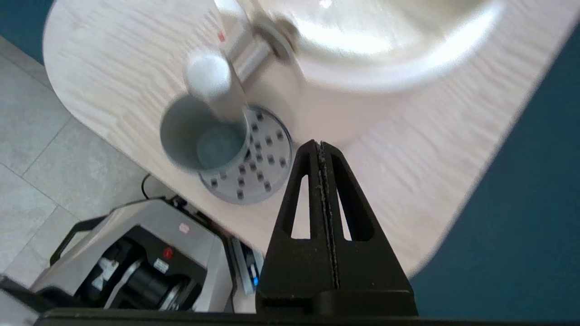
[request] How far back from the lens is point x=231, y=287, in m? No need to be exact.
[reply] 0.94 metres
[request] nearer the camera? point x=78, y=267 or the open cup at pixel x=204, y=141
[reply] the open cup at pixel x=204, y=141
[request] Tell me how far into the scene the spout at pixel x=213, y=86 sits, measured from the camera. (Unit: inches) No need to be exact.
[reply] 6 inches
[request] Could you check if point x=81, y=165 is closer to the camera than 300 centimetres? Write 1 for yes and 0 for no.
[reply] 1
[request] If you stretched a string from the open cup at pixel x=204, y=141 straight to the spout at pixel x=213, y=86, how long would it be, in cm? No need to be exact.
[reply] 19 centimetres
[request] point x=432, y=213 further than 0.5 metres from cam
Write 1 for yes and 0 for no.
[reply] 0
